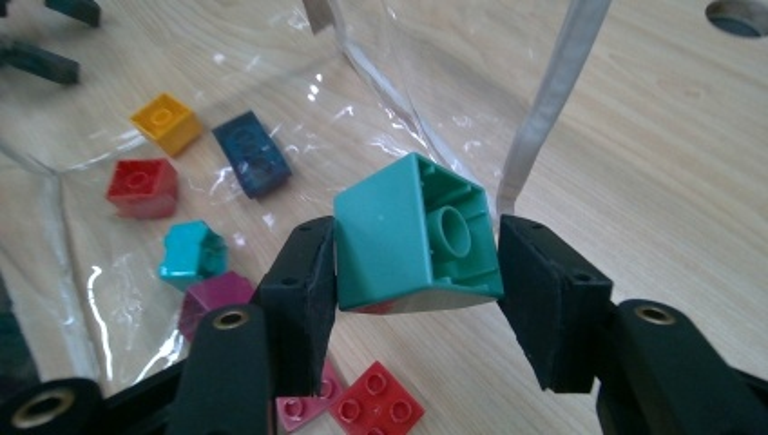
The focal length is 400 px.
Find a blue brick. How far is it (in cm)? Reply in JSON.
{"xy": [259, 167], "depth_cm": 25.2}
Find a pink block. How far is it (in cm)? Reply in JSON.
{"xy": [299, 410], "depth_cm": 18.3}
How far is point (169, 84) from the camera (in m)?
0.316
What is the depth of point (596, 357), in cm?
7.3
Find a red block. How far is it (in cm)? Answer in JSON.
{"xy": [377, 410], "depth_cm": 17.4}
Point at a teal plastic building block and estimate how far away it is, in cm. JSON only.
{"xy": [192, 263], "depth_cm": 20.3}
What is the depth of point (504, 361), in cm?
19.7
